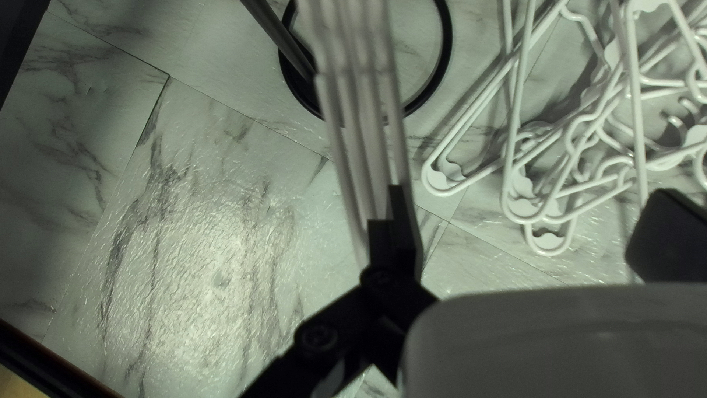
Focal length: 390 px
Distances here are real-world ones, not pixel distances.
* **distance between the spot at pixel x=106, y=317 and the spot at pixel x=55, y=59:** 27 cm
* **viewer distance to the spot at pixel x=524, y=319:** 8 cm
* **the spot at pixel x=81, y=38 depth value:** 41 cm
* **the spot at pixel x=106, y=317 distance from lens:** 41 cm
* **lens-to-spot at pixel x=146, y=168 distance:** 41 cm
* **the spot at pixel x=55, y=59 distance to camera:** 42 cm
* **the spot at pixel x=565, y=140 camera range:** 34 cm
